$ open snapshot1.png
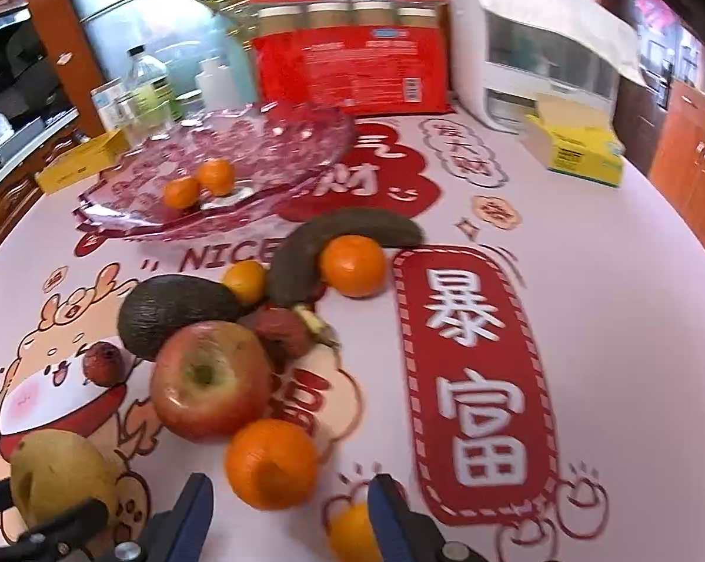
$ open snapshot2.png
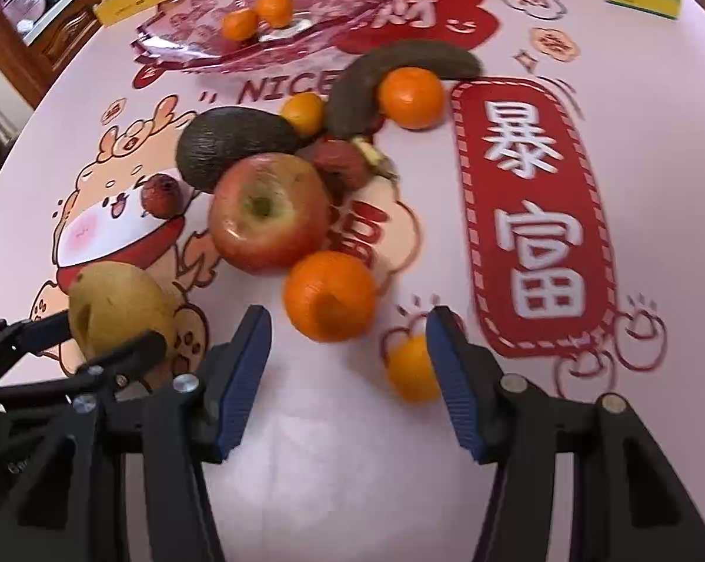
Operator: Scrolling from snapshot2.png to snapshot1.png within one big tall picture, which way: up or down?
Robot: Up
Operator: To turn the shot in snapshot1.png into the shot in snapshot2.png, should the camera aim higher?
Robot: No
